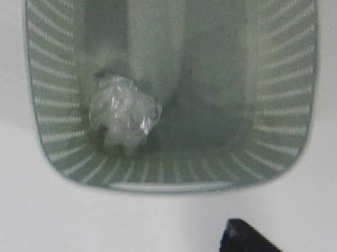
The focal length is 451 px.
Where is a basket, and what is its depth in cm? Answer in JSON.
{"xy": [273, 84], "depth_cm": 29.7}
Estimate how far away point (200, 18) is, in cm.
33.1
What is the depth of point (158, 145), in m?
0.33
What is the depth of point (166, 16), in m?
0.33
